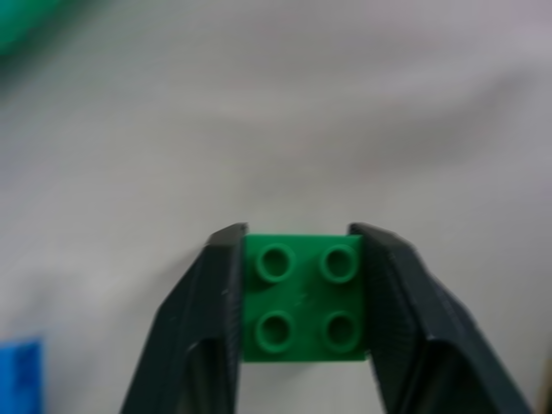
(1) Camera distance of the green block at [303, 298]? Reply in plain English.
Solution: It's about 0.083 meters away.
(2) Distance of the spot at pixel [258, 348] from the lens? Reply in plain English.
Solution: 0.081 meters or so.
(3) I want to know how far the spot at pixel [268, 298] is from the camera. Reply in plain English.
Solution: Looks like 0.083 meters.
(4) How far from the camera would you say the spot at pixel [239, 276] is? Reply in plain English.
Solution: It's 0.080 meters away.
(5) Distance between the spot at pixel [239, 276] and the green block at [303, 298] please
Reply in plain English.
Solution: I get 0.017 meters.
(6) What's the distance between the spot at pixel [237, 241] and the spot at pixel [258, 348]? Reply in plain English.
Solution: That's roughly 0.026 meters.
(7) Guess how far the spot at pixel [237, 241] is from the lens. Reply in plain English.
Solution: The spot at pixel [237, 241] sits about 0.082 meters away.
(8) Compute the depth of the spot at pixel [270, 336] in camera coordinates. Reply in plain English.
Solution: Roughly 0.081 meters.
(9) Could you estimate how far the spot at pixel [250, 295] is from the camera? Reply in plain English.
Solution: Approximately 0.084 meters.
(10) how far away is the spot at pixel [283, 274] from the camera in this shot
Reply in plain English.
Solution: Somewhere near 0.084 meters.
